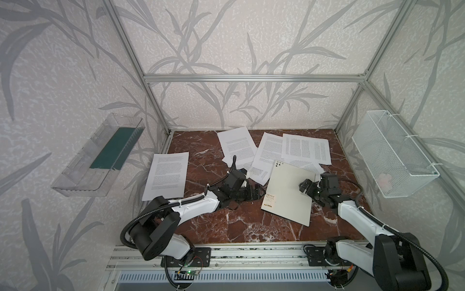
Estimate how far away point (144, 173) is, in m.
1.014
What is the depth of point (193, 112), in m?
1.163
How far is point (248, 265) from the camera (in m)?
0.744
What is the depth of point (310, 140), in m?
1.195
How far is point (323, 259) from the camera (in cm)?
74.7
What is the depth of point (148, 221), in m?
0.449
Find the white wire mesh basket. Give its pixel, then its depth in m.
(393, 167), 0.800 m
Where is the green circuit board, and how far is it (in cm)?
(189, 272), 72.0 cm
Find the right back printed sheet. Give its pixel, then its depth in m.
(316, 150), 1.138 m
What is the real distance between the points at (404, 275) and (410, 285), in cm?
2.1
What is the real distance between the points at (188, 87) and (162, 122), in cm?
30.1
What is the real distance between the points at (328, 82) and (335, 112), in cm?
25.2
